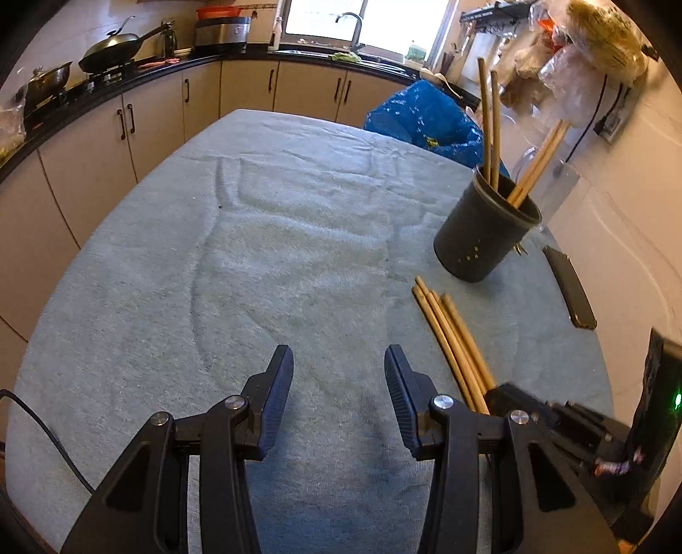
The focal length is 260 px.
depth of the holder seen at x=486, y=230 (millimetres)	208
the blue bag seen at x=426, y=119/the point at x=473, y=105 closer to camera	blue bag seen at x=426, y=119
farthest of the point at x=343, y=82 and the point at x=348, y=372	point at x=343, y=82
